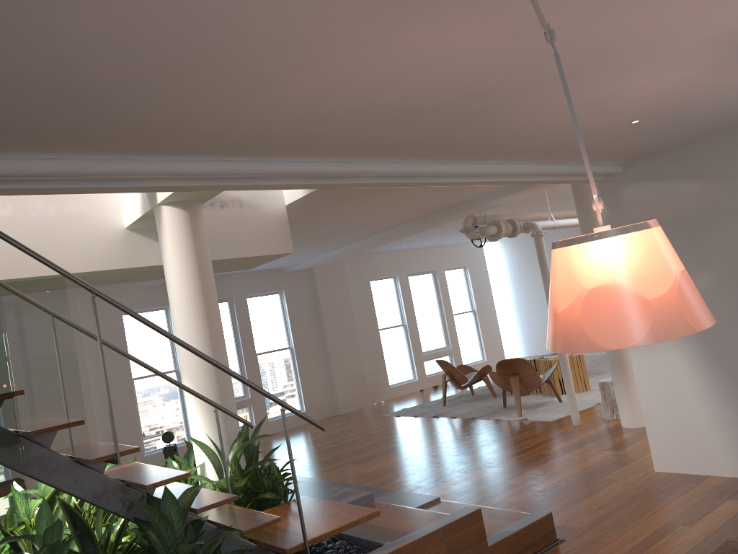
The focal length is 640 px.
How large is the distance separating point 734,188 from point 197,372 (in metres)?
3.78

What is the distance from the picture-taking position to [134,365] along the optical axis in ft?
31.3

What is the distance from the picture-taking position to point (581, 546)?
3763 millimetres

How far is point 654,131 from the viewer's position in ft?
12.9

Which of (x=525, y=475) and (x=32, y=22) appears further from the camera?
(x=525, y=475)

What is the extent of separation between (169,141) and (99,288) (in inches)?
232

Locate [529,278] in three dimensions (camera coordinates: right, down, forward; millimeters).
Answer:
(3550, 40, 14147)

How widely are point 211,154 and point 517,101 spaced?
4.40ft

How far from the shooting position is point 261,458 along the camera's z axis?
8526mm

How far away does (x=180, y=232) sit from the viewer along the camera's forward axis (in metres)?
4.34

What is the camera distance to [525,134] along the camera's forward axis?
11.1 ft

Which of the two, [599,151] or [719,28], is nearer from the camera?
[719,28]

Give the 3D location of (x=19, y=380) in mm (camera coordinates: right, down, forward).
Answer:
(-2435, 720, 4447)

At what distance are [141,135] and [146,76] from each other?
51 cm

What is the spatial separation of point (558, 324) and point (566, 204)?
949cm

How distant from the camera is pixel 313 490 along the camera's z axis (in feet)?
15.6

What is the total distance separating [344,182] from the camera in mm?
3397

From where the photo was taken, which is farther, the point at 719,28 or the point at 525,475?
the point at 525,475

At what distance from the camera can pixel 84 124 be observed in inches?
84.0

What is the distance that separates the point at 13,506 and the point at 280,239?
3753mm

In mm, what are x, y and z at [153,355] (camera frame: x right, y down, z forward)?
(-3288, 1191, 9735)

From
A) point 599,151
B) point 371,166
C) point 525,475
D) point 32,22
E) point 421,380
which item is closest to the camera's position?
point 32,22

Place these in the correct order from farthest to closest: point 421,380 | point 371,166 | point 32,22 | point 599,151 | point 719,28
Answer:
point 421,380 → point 599,151 → point 371,166 → point 719,28 → point 32,22
